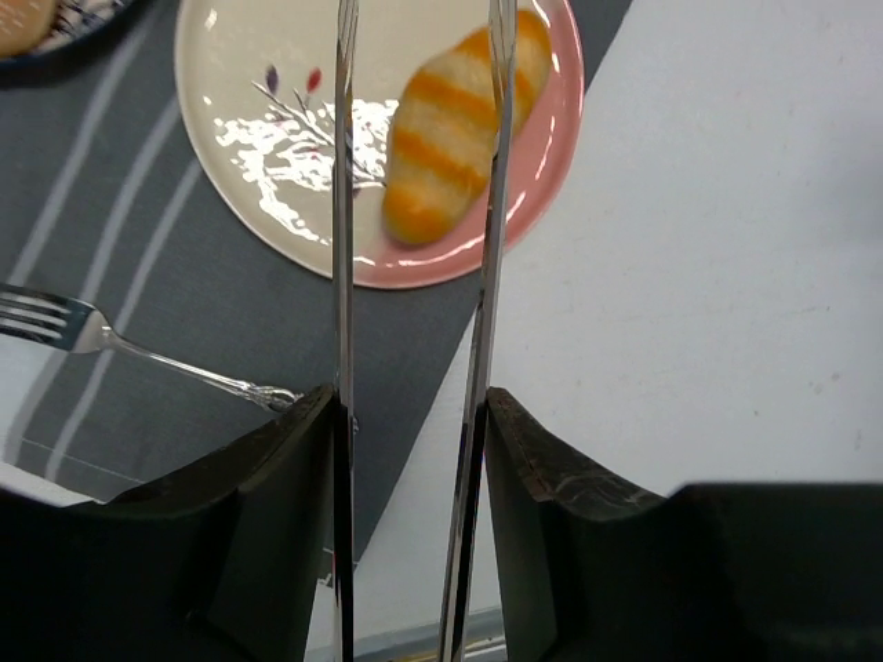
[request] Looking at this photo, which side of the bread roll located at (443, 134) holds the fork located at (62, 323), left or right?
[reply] left
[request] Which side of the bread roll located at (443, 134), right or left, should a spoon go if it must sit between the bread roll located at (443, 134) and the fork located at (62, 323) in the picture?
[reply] left
